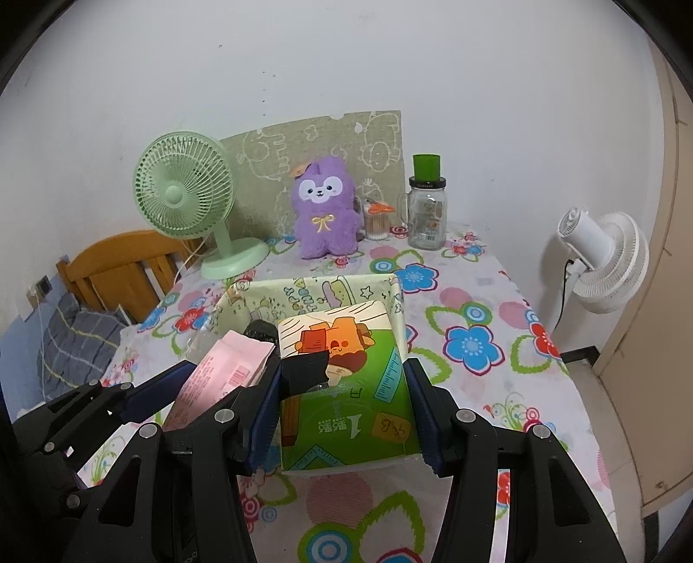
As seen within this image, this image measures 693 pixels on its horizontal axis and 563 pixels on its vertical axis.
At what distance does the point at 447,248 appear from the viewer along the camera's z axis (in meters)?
0.514

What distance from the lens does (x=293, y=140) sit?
0.526m

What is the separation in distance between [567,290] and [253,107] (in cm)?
90.7

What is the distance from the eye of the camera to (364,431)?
85mm

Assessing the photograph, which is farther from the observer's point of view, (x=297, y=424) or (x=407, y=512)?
(x=407, y=512)

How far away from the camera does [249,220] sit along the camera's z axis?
64.6 cm

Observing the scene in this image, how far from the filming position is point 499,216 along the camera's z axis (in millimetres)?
595

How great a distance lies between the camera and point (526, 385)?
24.1 cm

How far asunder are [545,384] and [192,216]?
59.6cm

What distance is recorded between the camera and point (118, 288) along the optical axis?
757 millimetres

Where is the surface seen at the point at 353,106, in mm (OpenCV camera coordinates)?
(20, -415, 475)

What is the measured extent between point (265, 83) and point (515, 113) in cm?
59.1

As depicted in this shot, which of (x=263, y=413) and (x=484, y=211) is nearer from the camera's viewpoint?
(x=263, y=413)

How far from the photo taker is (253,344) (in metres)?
0.152

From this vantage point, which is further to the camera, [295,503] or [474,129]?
[474,129]

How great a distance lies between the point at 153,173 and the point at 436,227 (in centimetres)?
54.4

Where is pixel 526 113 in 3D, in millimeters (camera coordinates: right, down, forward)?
(446, -450, 420)
